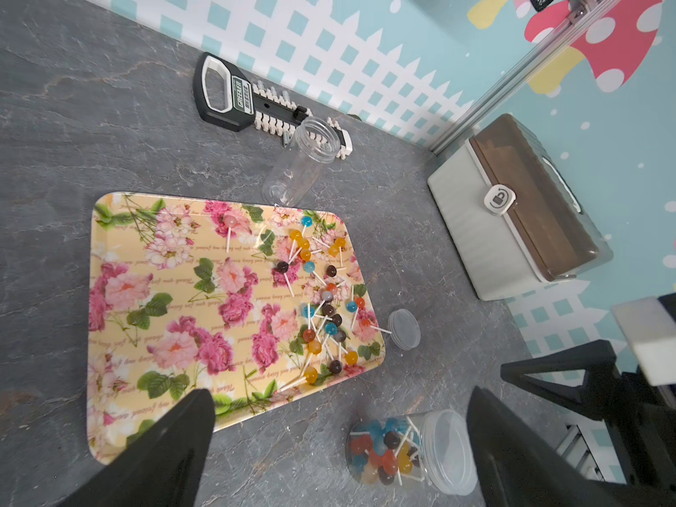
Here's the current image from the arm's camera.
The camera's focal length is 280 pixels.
Splitting the image down the middle, would the right piece hold less or more of the floral tray at (196, 319) than the left piece?
less

If the camera turned toward the floral tray at (196, 319) and badly overshot, from which edge of the view would the floral tray at (196, 319) leave, left or right?
right

From the camera's view, if the gripper moved a little rightward, would the space between it and the jar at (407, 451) get larger or smaller?
smaller

Taking the gripper as zero, is the jar's sideways error toward the camera's left or right?
right

